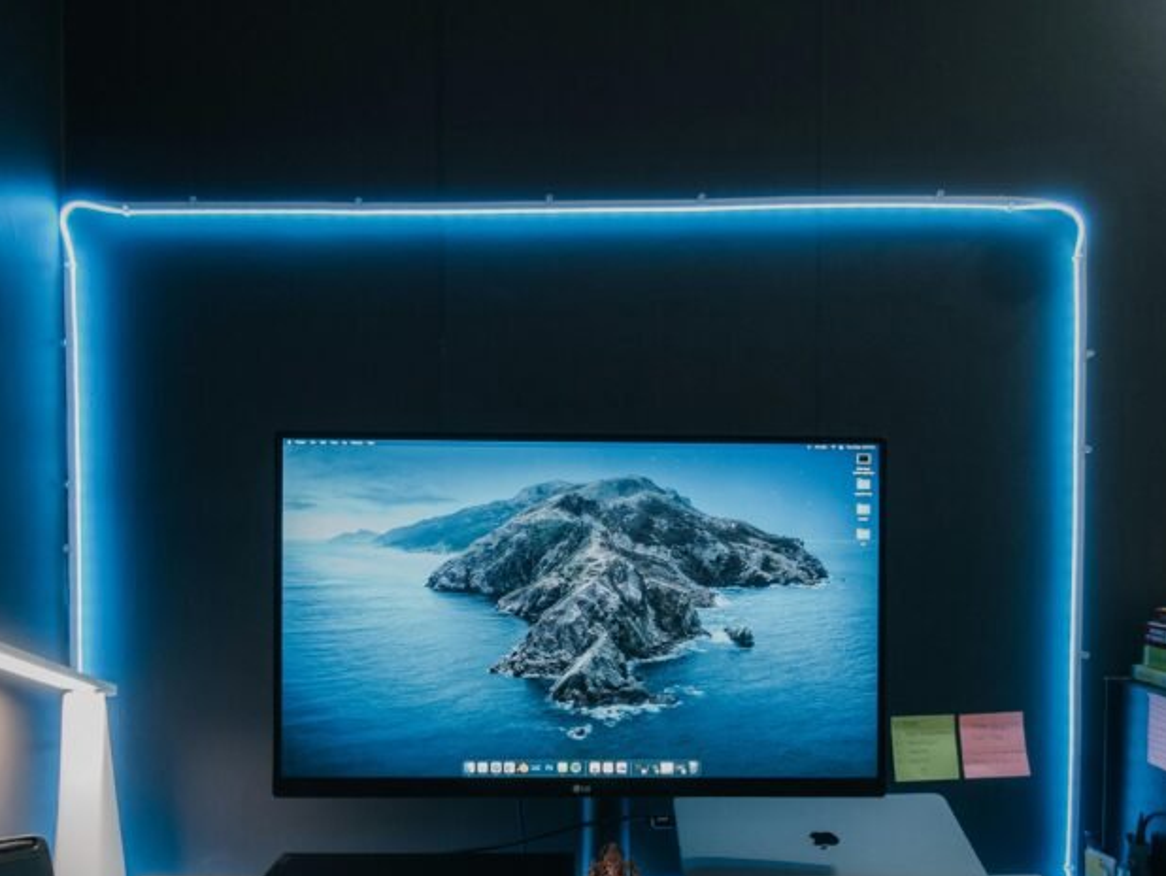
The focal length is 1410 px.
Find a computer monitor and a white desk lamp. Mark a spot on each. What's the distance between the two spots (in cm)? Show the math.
Computer monitor: at (582, 614), depth ≈ 142.7 cm
White desk lamp: at (80, 822), depth ≈ 142.0 cm
Difference in the image plane ≈ 54.7 cm
Depth difference = 142.7 - 142.0 = 0.7 cm
Distance = √(difference in the image plane² + depth difference²) = √(54.7² + 0.7²) = 54.7 cm
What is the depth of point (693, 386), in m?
1.644
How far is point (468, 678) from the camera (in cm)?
142.8
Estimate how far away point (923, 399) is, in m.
1.644
